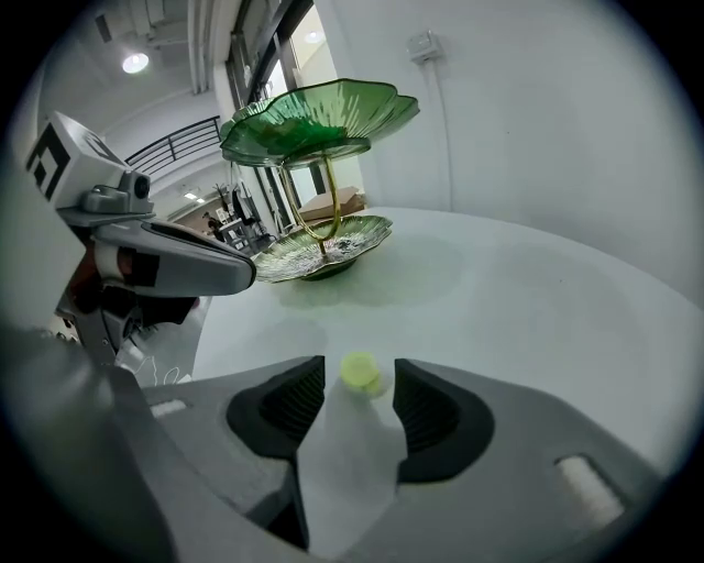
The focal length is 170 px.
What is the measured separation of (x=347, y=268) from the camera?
26.2 centimetres

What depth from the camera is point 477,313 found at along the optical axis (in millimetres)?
135

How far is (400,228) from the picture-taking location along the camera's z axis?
36.6 centimetres

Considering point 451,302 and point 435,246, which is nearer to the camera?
point 451,302

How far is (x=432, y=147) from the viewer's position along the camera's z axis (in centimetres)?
39.7

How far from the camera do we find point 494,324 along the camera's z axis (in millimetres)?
120

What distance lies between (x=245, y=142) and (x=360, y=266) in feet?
0.685

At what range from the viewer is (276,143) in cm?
10.2

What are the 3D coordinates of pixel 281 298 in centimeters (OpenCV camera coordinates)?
(-11.1, 3.0, 23.6)

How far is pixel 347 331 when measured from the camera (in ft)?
0.522

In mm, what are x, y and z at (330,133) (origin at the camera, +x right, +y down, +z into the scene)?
(-21, -123, 114)

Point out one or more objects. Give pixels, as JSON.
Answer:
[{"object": "green tiered dish stand", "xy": [362, 116]}, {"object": "white table", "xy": [529, 320]}]

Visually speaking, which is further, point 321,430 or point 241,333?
point 241,333

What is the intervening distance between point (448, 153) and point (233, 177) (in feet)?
14.151

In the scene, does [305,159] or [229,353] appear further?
[229,353]

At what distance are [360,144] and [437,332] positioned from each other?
0.610 feet

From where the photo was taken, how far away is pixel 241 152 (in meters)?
0.103

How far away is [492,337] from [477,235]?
22.5 centimetres
